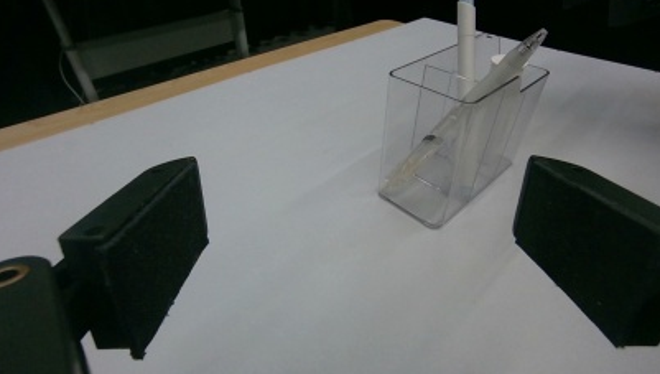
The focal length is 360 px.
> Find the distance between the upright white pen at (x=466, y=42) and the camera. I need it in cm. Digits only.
26.6
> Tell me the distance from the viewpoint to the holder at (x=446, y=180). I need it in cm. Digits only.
23.5
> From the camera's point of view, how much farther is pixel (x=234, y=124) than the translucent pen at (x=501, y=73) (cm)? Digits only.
17.6
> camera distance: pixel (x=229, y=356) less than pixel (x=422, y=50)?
yes
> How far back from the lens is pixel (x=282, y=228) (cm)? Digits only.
26.8
